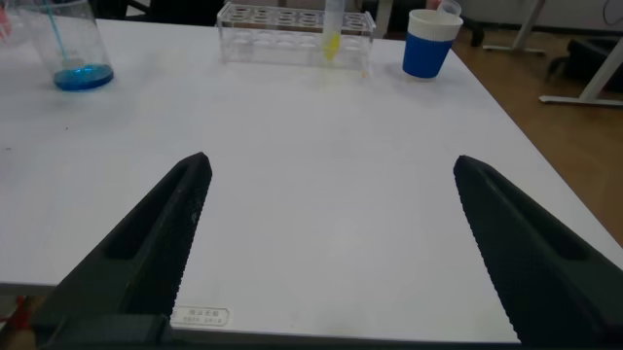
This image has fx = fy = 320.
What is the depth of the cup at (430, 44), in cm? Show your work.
Actual span ≈ 6.5 cm
Opposite edges: (407, 38), (449, 50)
Span in the image = √((449 − 407)² + (50 − 38)²) = 44 px
Distance from the camera = focal length × actual span ÷ span in the image = 320 × 6.5 ÷ 44 = 47.3 cm
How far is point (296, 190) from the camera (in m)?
0.315
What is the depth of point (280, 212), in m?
0.293
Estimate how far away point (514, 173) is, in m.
0.357
